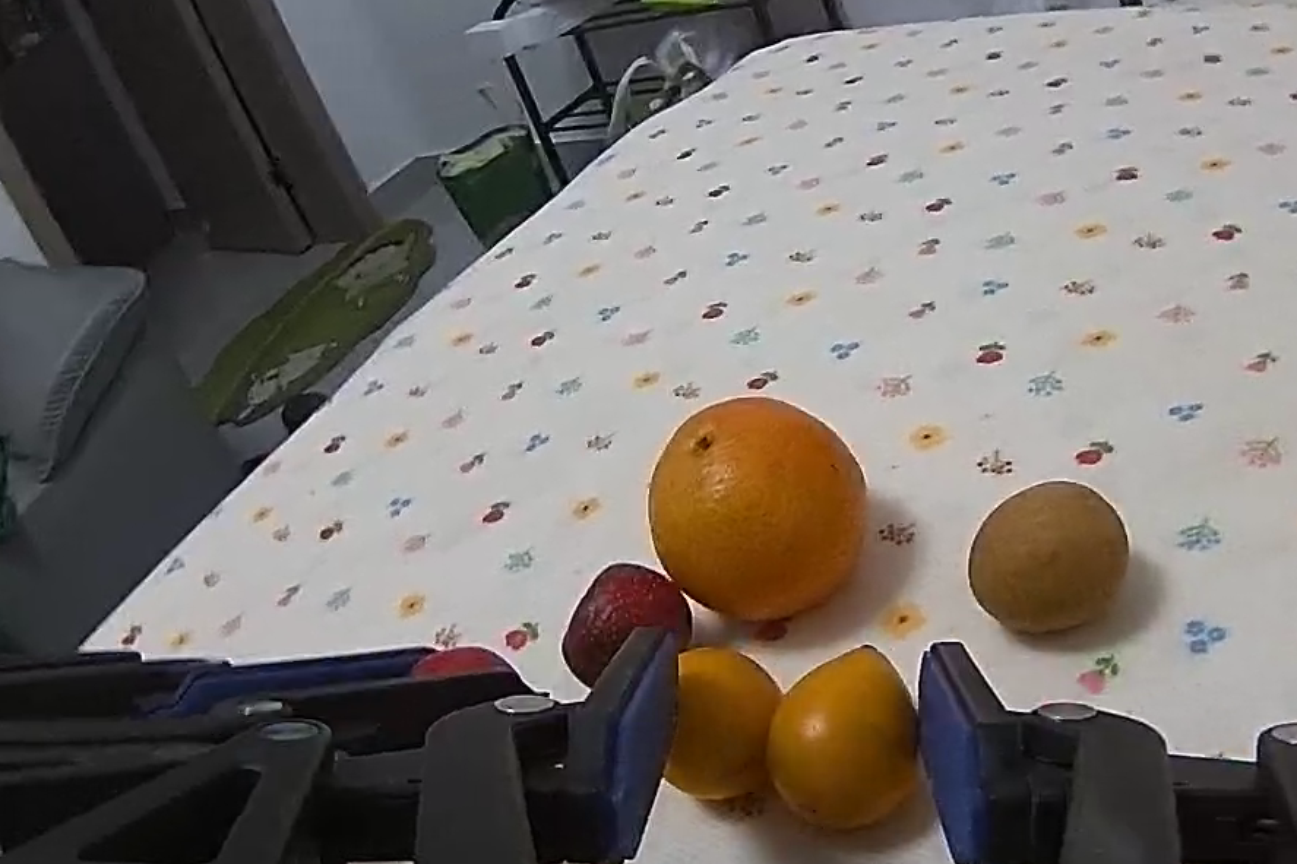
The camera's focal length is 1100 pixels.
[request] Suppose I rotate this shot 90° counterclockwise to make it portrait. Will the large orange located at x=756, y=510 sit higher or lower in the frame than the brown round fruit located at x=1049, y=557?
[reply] lower
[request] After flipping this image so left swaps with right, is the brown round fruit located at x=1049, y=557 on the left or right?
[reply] left
